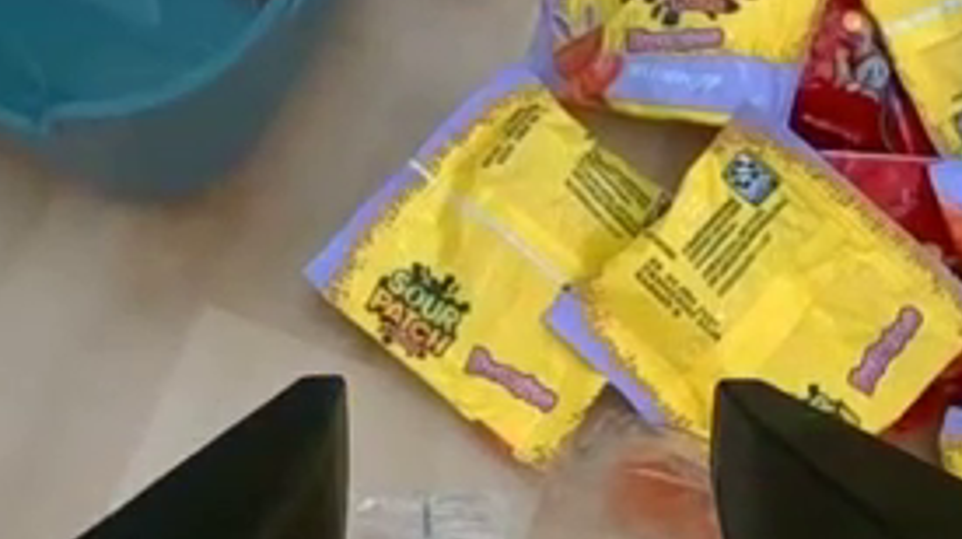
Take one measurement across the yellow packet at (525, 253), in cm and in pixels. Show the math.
Physical span ≈ 7.5 cm
Edge pixels: (420, 372), (612, 155)
Span in pixels = sqrt((612 - 420)^2 + (372 - 155)^2) = 290 px
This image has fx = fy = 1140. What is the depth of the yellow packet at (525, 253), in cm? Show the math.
Depth = focal length * physical span / span in pixels = 1140 * 7.5 / 290 = 29.5 cm
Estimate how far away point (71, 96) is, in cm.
29.1
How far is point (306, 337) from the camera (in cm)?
27.8
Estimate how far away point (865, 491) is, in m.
0.080
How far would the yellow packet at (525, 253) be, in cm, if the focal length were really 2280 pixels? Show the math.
Depth = focal length * physical span / span in pixels = 2280 * 7.5 / 290 = 59.0 cm
